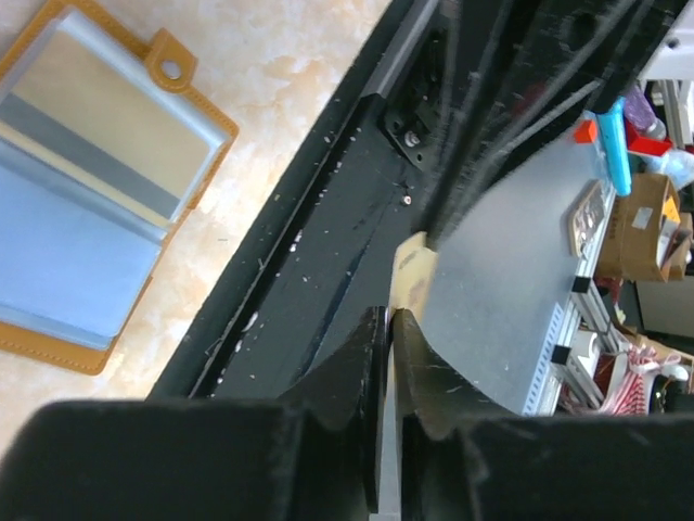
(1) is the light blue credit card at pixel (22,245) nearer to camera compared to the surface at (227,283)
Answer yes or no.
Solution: yes
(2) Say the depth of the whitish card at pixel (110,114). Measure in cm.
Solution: 23.4
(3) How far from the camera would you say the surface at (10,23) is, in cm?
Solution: 21.6
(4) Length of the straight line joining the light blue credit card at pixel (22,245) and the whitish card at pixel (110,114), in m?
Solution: 0.072
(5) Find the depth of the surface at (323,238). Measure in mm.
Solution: 356
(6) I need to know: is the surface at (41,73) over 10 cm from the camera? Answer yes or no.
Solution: yes
